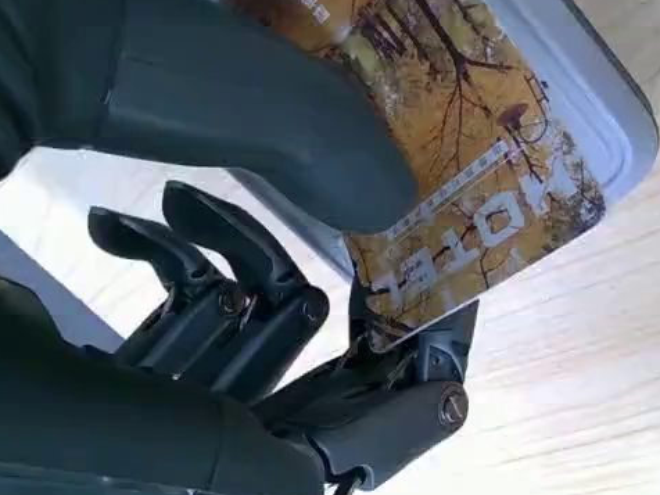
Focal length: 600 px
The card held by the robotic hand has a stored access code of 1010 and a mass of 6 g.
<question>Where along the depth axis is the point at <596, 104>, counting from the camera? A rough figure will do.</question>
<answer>5in</answer>
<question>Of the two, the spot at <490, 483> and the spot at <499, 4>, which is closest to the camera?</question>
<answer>the spot at <499, 4></answer>
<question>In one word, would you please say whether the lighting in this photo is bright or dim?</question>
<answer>Bright</answer>
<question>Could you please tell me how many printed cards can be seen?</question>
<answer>There is one printed card in view.</answer>
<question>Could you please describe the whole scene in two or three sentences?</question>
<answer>A dark robotic hand with jointed fingers is holding a card printed with autumn trees and large white lettering. Behind the card is a pale object with rounded corners, resting on a light surface with a wood-like grain.</answer>
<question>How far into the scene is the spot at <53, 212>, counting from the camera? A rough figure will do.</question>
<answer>9in</answer>
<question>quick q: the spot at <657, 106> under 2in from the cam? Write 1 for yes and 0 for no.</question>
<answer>0</answer>
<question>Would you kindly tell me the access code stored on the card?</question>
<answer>The access code stored on the card is 1010.</answer>
